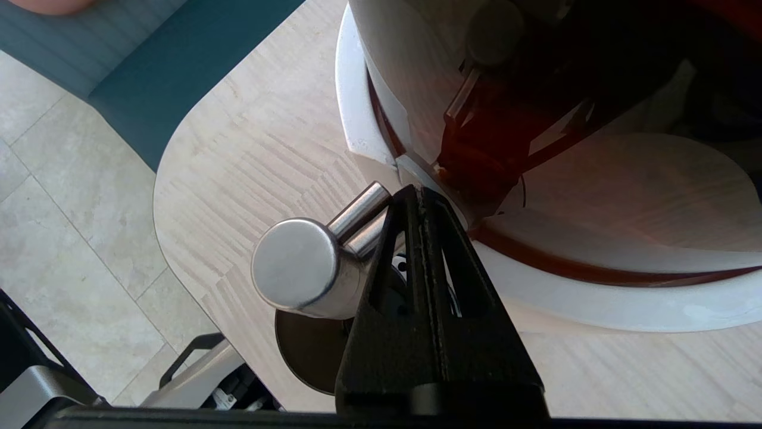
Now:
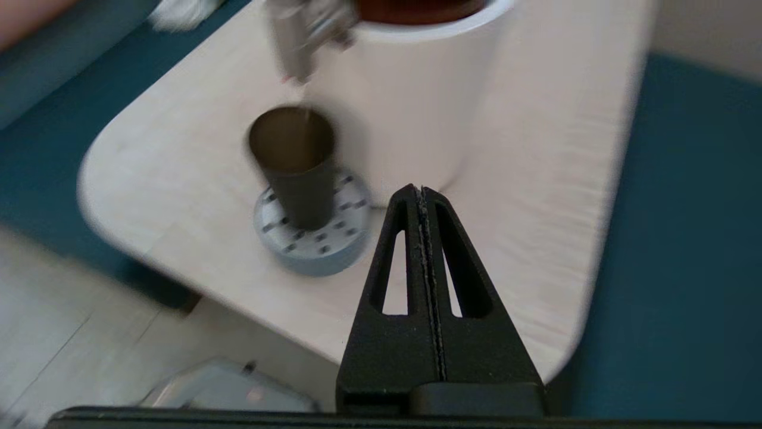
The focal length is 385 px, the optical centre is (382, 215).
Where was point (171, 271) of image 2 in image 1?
[222, 329]
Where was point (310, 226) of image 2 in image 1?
hidden
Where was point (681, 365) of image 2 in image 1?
out of view
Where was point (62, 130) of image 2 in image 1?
[181, 54]
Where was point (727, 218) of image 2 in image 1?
out of view
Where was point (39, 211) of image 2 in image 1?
[156, 144]
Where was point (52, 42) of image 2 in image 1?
out of view
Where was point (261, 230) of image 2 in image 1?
hidden
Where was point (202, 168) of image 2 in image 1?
[273, 199]
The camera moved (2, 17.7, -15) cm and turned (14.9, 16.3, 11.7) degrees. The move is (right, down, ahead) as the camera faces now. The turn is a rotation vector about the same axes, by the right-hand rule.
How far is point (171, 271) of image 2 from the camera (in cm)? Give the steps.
In image 1: (222, 329)
Lens distortion: small
With the camera's turn undone = (222, 329) rotated by (-14.9, -16.3, -11.7) degrees = (83, 544)
Parallax in y = 544 − 271 = 273 px
Pixels from centre = 544 − 215 = 329 px
Depth = (focal length × move down − pixels from centre × move ahead) ÷ parallax = (385 × 17.7 − 329 × (-15)) ÷ 273 = (6814.5 − (-4935)) ÷ 273 = 11749.5 ÷ 273 = 43.0 cm
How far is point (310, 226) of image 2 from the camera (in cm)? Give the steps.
In image 1: hidden, so can't triangulate
Depth by eye ≈ 39.4 cm
